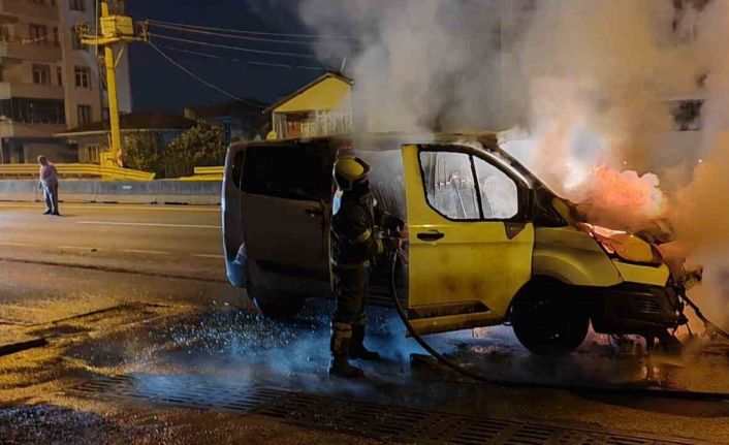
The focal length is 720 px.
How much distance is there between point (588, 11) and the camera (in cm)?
696

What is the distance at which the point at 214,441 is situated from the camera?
4.44 m

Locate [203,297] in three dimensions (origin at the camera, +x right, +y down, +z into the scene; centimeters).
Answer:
(-196, 92, 880)

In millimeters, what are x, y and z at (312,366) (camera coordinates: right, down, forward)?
(-432, 1190, 5984)

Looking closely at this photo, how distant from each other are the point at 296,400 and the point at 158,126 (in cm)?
4358

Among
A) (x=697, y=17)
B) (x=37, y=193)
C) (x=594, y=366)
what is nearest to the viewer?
(x=594, y=366)

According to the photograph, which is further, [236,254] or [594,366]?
[236,254]

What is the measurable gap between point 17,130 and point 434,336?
50.8m

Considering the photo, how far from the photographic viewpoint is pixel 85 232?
15.3m

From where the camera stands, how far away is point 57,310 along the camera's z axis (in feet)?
27.2

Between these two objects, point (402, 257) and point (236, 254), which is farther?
point (236, 254)

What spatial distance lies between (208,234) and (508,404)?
392 inches

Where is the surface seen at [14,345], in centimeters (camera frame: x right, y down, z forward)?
(-322, 113, 664)

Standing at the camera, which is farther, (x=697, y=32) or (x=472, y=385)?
(x=697, y=32)

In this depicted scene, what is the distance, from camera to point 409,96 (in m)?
7.75

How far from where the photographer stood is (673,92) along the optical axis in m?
7.02

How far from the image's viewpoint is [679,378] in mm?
5293

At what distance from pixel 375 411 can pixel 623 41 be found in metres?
4.41

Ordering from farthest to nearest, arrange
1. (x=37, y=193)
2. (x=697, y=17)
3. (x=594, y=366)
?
1. (x=37, y=193)
2. (x=697, y=17)
3. (x=594, y=366)

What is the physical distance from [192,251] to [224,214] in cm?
512

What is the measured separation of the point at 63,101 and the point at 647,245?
54621 millimetres

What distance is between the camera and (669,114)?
24.4 ft

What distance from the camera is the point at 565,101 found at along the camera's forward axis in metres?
7.19
